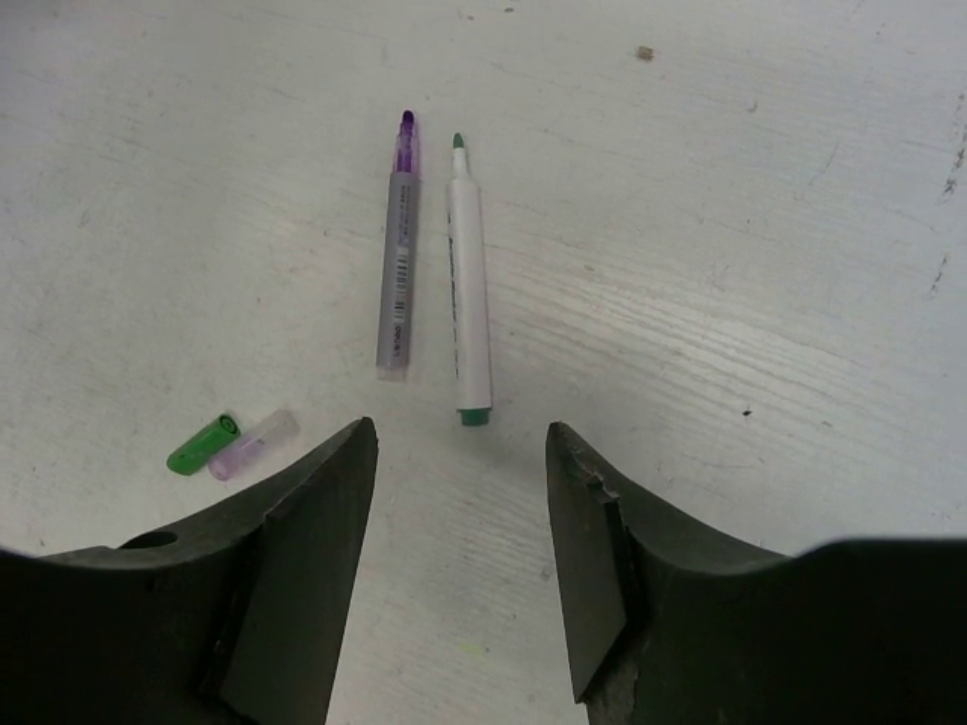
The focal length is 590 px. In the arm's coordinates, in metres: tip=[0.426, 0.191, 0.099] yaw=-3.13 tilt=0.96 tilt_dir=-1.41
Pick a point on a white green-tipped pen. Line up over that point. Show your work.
White green-tipped pen: pixel (470, 287)
Spot straight below the gripper: (513, 426)
Gap right in the image ≈ -0.016 m
Gap up in the image ≈ 0.053 m
Image right, in the arm's axes = (cos(yaw), sin(yaw)) = (cos(-3.13), sin(-3.13)) = (-1.000, -0.012)
Image up, in the arm's axes = (-sin(yaw), cos(yaw)) = (0.012, -1.000)
Move = gap right × image right + gap up × image up = -0.016 × (-1.000, -0.012) + 0.053 × (0.012, -1.000) = (0.017, -0.053) m
New position = tip + move = (0.426, 0.191) + (0.017, -0.053) = (0.443, 0.138) m
Distance to move = √(0.017² + (-0.053)²) = 0.056 m
Lined up before the move (within 0.02 m)? 0.056 ≥ 0.02, so no
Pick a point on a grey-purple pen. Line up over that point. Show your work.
Grey-purple pen: pixel (398, 280)
Spot straight below the gripper: (513, 426)
Gap right in the image ≈ -0.043 m
Gap up in the image ≈ 0.056 m
Image right, in the arm's axes = (cos(yaw), sin(yaw)) = (cos(-3.13), sin(-3.13)) = (-1.000, -0.012)
Image up, in the arm's axes = (-sin(yaw), cos(yaw)) = (0.012, -1.000)
Move = gap right × image right + gap up × image up = -0.043 × (-1.000, -0.012) + 0.056 × (0.012, -1.000) = (0.044, -0.055) m
New position = tip + move = (0.426, 0.191) + (0.044, -0.055) = (0.470, 0.136) m
Distance to move = √(0.044² + (-0.055)²) = 0.070 m
Lined up before the move (within 0.02 m)? 0.070 ≥ 0.02, so no
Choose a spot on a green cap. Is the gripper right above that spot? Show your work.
Green cap: pixel (201, 446)
Spot straight below the gripper: (513, 426)
Gap right in the image ≈ -0.130 m
Gap up in the image ≈ -0.009 m
Image right, in the arm's axes = (cos(yaw), sin(yaw)) = (cos(-3.13), sin(-3.13)) = (-1.000, -0.012)
Image up, in the arm's axes = (-sin(yaw), cos(yaw)) = (0.012, -1.000)
Move = gap right × image right + gap up × image up = -0.130 × (-1.000, -0.012) + (-0.009) × (0.012, -1.000) = (0.130, 0.011) m
New position = tip + move = (0.426, 0.191) + (0.130, 0.011) = (0.556, 0.202) m
Distance to move = √(0.130² + 0.011²) = 0.130 m
Lined up (within 0.02 m)? 0.130 ≥ 0.02, so no
